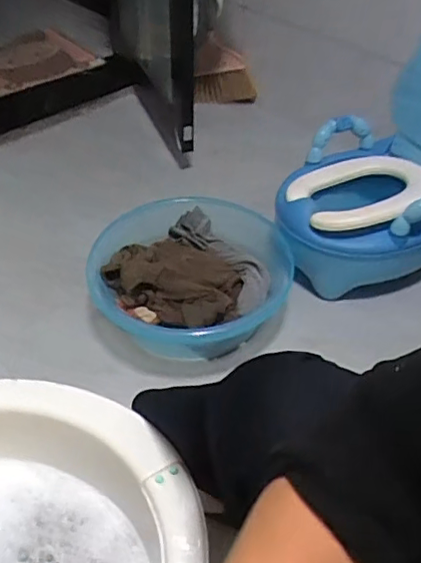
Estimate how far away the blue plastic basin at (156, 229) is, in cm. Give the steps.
Edges: (85, 276), (294, 276)
Real span ≈ 39.9 cm
Span in the image = 294 - 85 = 209 px
Focal length ≈ 580 px
Depth = focal length · real span / span in the image = 580 · 39.9 / 209 = 110.7 cm
